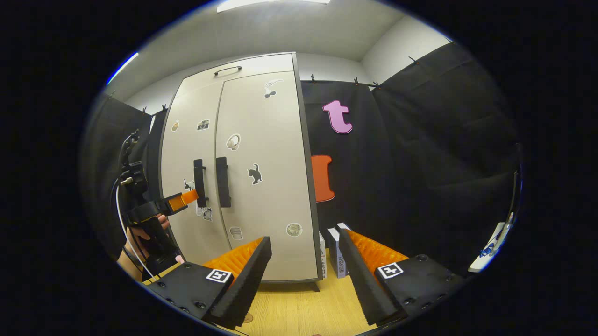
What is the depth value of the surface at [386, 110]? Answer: 87.8 cm
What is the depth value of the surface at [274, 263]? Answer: 37.4 cm
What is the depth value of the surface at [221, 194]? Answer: 33.7 cm
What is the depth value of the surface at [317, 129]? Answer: 90.3 cm
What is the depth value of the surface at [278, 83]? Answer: 39.7 cm
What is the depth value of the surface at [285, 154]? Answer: 38.1 cm
